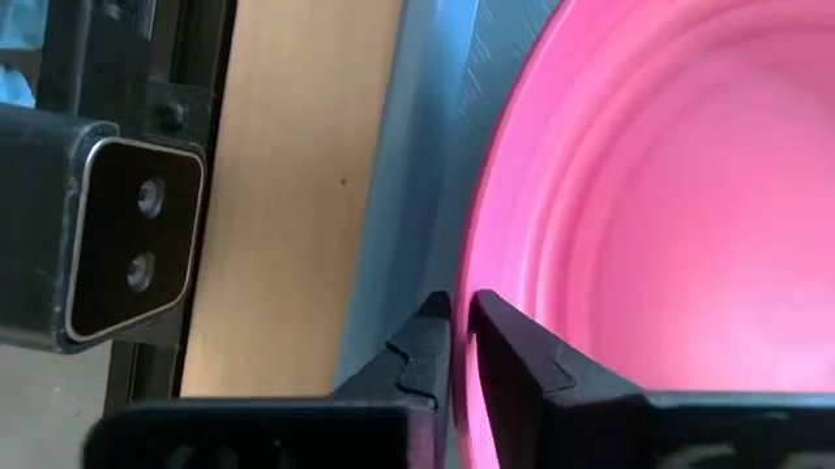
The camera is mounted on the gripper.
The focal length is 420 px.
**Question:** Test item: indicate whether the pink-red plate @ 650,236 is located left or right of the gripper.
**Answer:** Right.

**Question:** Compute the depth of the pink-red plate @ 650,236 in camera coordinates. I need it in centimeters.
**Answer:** 12.4 centimeters.

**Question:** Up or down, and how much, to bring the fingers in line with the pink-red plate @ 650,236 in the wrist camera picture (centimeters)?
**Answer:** 1.2 centimeters up.

